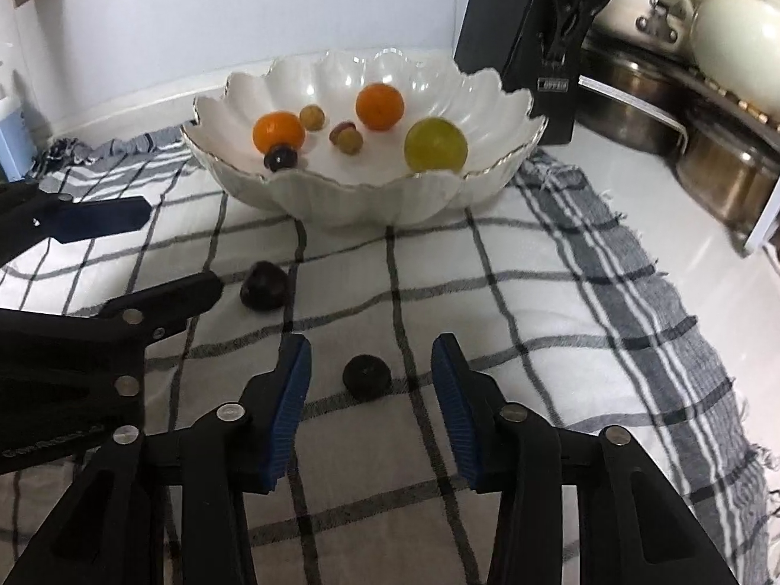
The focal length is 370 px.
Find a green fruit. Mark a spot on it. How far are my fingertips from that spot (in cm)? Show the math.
Where the fingertips would meet: pixel (374, 345), depth: about 12.9 cm
Green fruit: pixel (436, 145), depth: about 25.2 cm
Ahead = object depth - fingertip depth = 25.2 - 12.9 = 12.3 cm
Right of the fingertips: about 4.5 cm
Down from the fingertips: about -10.7 cm
Total distance = sqrt(ahead^2 + right^2 + down^2) = sqrt(12.3^2 + 4.5^2 + (-10.7)^2) = 16.9 cm
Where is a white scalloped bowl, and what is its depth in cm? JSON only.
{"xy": [334, 188], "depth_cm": 17.7}
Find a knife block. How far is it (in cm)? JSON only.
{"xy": [512, 15], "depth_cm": 27.3}
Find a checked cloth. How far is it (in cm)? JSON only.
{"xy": [554, 301], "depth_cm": 19.8}
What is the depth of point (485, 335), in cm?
18.4
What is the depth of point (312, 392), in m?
0.162
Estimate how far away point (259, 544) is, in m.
0.105
